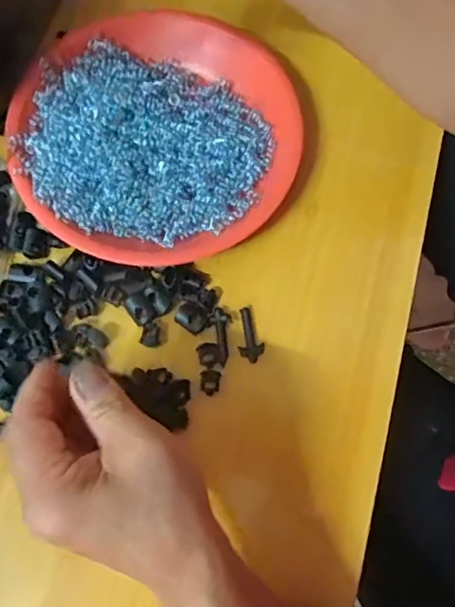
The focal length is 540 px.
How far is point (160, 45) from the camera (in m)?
0.359
